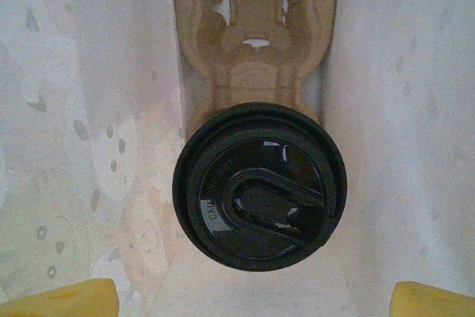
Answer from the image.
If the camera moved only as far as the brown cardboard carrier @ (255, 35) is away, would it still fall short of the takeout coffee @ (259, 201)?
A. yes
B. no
B
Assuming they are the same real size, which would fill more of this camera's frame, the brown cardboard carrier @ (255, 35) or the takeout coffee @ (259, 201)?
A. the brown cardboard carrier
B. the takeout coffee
B
